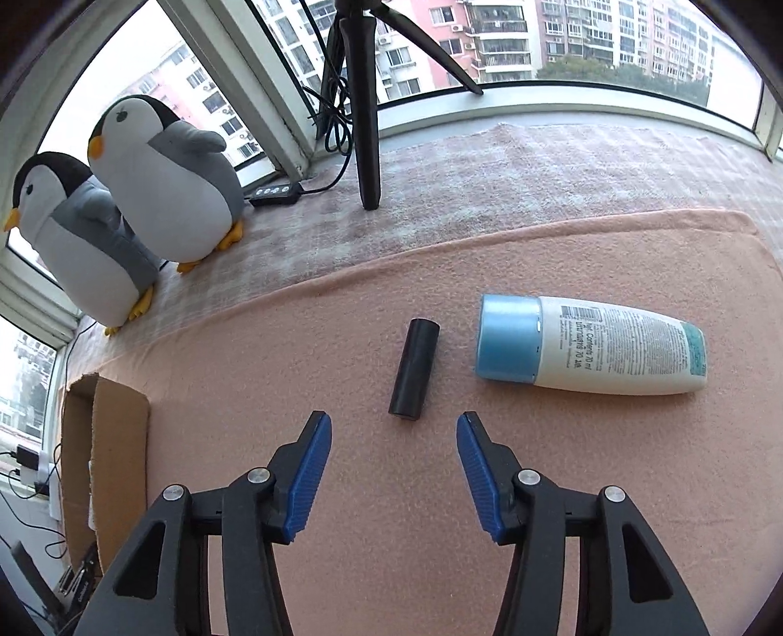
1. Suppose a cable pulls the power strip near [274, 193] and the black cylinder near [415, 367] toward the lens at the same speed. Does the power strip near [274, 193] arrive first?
no
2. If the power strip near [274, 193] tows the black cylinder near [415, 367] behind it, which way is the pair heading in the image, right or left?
left
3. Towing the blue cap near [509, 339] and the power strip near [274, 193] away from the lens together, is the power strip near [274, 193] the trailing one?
no
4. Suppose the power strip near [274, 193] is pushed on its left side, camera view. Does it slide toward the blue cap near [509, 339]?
yes
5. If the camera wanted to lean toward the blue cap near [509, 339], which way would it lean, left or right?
right
